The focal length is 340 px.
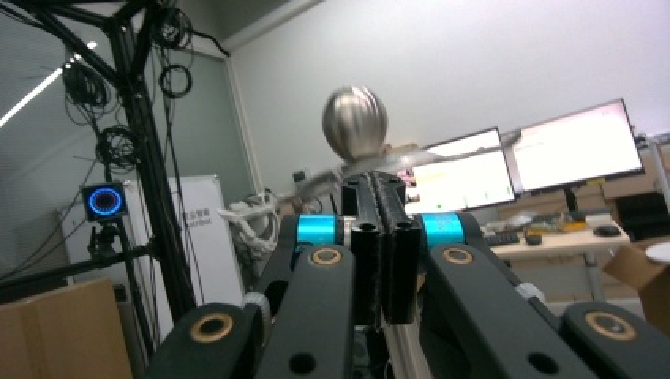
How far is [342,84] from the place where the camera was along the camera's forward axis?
340.3 centimetres

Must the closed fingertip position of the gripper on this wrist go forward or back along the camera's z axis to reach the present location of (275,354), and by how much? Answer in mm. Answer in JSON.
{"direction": "back", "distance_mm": 65}

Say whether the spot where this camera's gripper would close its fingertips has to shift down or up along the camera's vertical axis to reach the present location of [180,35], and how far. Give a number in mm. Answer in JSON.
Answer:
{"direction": "up", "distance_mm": 667}

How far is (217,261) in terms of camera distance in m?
2.495

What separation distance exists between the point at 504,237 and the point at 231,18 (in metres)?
3.919

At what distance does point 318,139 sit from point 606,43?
2.438 m

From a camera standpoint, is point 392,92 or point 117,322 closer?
point 117,322

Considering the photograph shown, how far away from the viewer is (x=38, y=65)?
2.628m

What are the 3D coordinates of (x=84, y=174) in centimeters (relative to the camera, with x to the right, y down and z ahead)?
(-197.9, -11.8, 268.8)

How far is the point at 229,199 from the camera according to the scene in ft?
11.823

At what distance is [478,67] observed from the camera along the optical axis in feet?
9.156

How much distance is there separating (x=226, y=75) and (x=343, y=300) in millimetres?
4332

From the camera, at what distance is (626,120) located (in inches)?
56.74

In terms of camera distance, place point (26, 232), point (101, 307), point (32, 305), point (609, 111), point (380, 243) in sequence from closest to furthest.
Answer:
point (380, 243), point (609, 111), point (32, 305), point (101, 307), point (26, 232)

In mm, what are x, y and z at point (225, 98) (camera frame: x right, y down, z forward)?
(-1244, -1028, 3876)

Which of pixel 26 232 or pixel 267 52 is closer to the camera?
pixel 26 232

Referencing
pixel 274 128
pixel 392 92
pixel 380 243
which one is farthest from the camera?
pixel 274 128

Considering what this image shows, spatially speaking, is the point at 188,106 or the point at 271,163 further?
the point at 271,163

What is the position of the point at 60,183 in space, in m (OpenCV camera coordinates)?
(-2.069, -0.041, 2.566)

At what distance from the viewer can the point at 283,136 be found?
374.8 centimetres

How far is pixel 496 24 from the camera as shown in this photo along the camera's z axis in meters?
2.696

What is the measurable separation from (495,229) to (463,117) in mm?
1444

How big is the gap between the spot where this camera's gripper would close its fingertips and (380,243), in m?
0.029

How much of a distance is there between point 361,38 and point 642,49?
2121 mm

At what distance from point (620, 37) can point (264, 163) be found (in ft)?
10.621

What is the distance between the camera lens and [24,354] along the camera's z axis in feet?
5.090

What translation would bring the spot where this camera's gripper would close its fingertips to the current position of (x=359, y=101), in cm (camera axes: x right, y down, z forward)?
(0.2, -4.8, 4.4)
